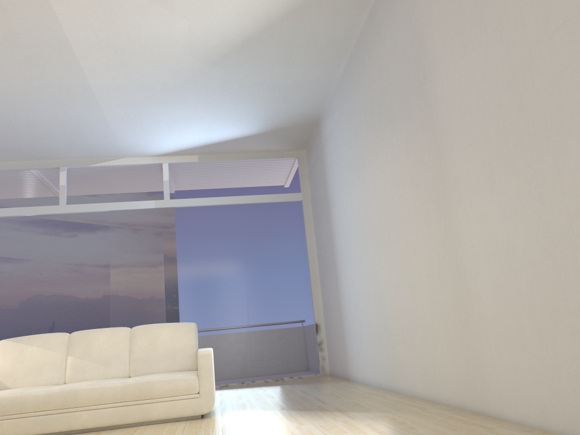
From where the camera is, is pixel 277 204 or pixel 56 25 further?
pixel 277 204

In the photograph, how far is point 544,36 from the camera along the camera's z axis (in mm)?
2410

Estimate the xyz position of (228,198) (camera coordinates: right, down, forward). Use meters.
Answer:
(-0.97, -0.30, 7.97)

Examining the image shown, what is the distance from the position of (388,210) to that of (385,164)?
425 millimetres

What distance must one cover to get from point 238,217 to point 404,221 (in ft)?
13.4

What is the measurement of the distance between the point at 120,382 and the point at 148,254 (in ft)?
11.7

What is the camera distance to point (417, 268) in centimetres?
406

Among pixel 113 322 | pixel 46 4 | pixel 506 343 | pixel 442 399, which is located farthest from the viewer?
pixel 113 322

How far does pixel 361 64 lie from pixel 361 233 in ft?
5.86

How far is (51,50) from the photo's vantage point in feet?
16.4

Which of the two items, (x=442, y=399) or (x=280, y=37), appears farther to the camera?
(x=280, y=37)

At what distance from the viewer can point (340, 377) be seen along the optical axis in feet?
22.4

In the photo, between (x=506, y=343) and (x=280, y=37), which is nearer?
(x=506, y=343)

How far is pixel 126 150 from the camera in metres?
7.60

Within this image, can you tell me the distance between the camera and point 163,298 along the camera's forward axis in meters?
7.48

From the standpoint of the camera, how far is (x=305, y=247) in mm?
7974

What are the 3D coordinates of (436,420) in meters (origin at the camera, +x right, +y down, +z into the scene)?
(0.91, 1.27, 3.14)

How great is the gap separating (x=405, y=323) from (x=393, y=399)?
65 cm

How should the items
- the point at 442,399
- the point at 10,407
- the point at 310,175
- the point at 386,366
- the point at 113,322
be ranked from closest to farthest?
the point at 442,399 → the point at 10,407 → the point at 386,366 → the point at 113,322 → the point at 310,175

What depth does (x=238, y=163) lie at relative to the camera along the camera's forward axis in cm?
837

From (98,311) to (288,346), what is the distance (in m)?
7.13

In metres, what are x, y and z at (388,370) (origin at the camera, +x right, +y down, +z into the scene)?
(0.96, 1.49, 4.91)

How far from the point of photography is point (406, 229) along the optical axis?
4.25 metres
